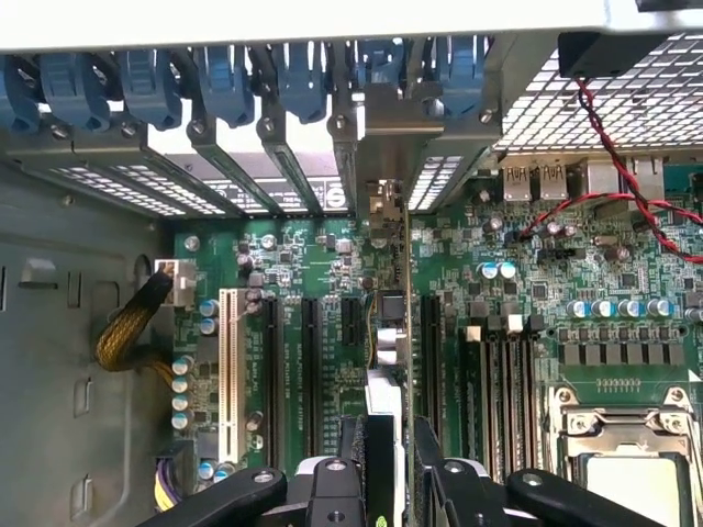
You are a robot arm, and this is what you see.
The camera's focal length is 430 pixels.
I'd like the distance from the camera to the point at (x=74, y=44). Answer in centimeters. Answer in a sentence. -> Measured from the camera, the point at (x=74, y=44) is 8.2 cm away.
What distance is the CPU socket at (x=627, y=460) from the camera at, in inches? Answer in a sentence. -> The camera is separated from the CPU socket at (x=627, y=460) by 8.3 in.
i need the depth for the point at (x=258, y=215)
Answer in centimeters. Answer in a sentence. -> The z-distance from the camera to the point at (x=258, y=215) is 23.2 cm.
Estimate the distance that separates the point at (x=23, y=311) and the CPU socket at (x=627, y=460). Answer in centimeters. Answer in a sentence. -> In the real scene, the point at (x=23, y=311) and the CPU socket at (x=627, y=460) are separated by 26.6 cm, point to point.
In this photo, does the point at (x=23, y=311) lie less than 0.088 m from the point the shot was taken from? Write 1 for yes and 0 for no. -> 0
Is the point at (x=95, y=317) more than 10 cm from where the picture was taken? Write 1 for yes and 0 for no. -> 1
